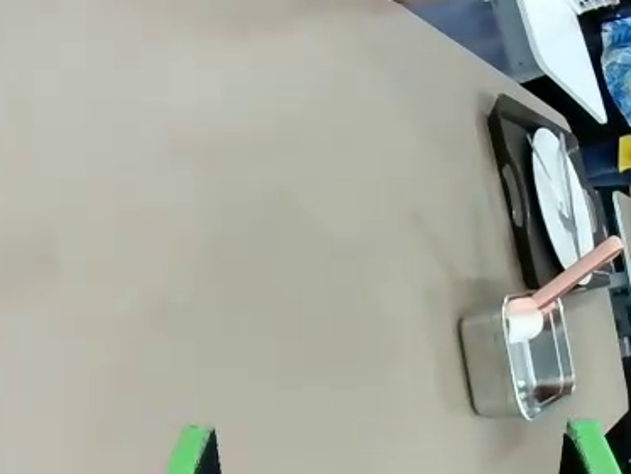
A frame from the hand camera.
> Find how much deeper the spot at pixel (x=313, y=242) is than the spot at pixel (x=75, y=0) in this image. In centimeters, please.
11.8 centimetres
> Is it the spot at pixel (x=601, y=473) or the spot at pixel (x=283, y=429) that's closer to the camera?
The spot at pixel (x=601, y=473)
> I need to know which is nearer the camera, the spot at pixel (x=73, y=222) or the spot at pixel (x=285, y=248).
The spot at pixel (x=73, y=222)
